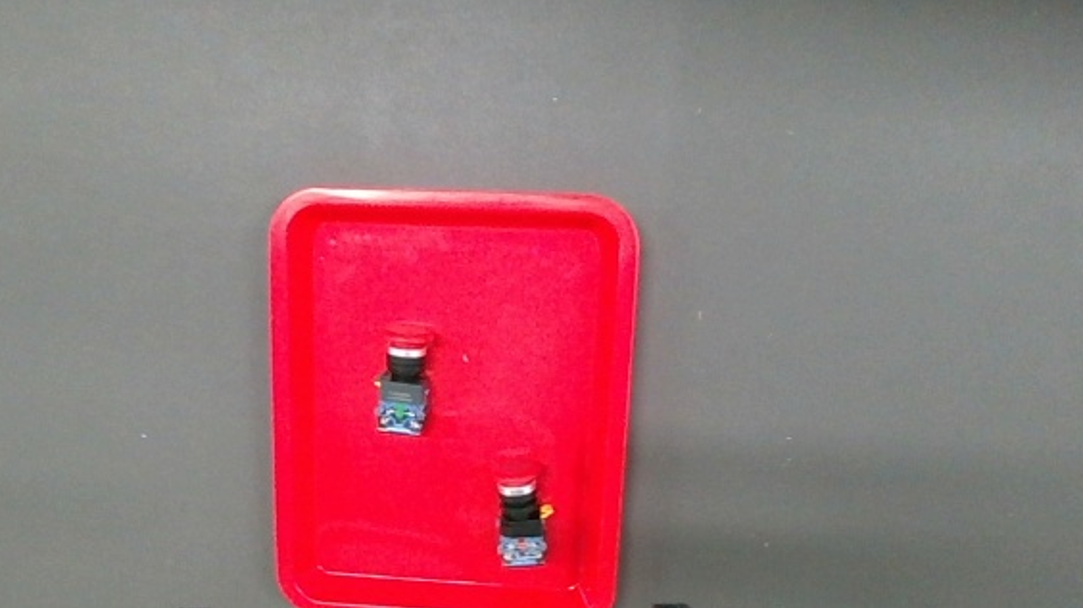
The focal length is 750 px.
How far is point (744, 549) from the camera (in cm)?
57.9
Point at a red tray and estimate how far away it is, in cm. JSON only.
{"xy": [519, 280], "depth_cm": 55.4}
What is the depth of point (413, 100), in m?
0.538
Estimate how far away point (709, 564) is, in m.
0.584
